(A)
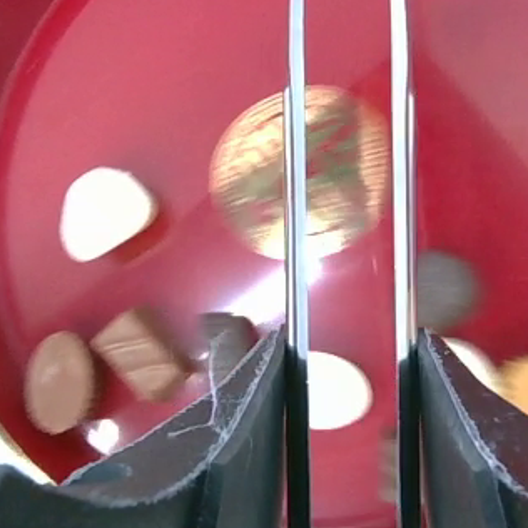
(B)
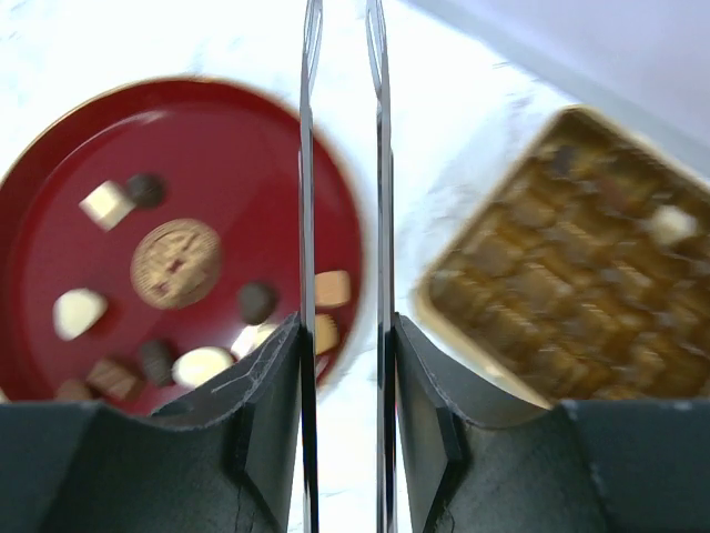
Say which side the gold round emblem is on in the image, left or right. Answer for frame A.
right
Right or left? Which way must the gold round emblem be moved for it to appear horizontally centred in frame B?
right
